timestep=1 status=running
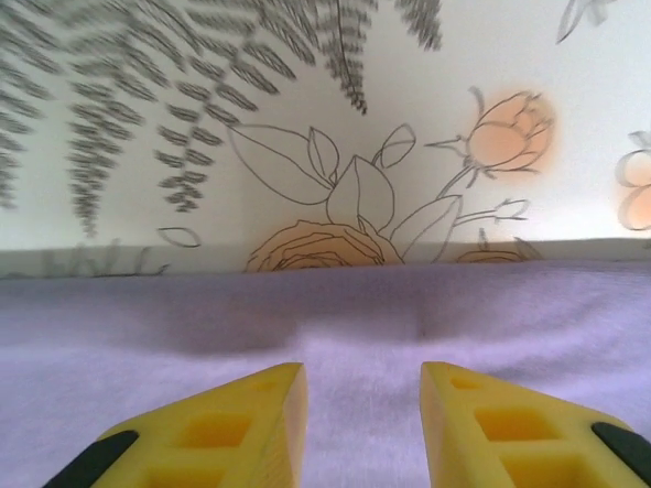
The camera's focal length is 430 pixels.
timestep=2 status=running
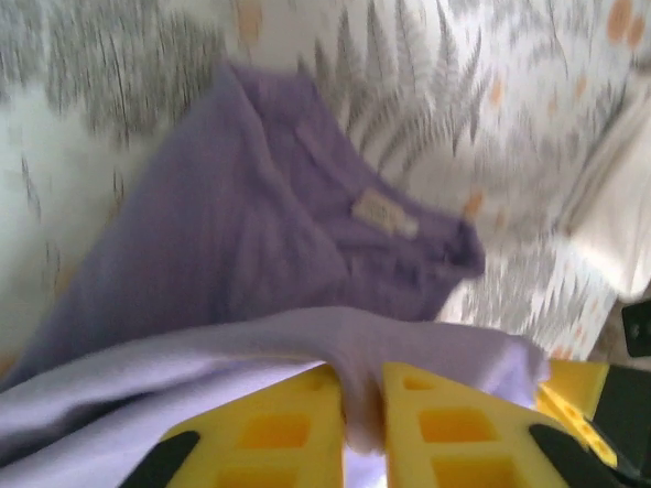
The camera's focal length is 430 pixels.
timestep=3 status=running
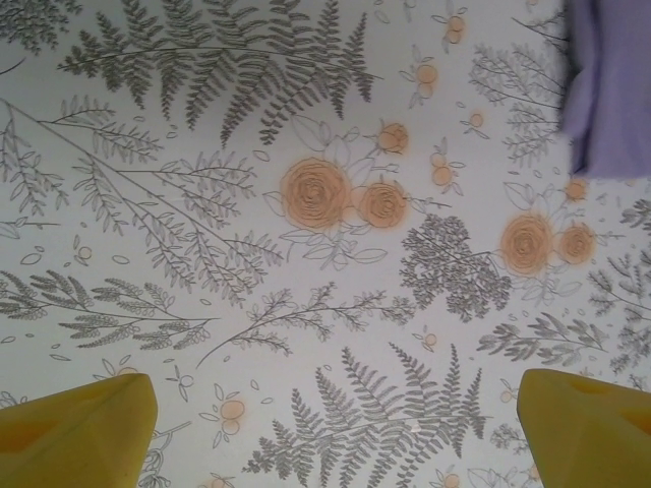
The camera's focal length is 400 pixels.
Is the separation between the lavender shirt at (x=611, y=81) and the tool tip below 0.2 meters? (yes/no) No.
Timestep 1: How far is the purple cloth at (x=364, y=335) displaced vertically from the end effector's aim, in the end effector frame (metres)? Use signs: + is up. +0.003
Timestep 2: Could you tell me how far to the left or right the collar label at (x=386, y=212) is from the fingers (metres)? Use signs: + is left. -0.016
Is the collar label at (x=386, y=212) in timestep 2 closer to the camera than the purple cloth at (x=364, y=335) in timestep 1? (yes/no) No.
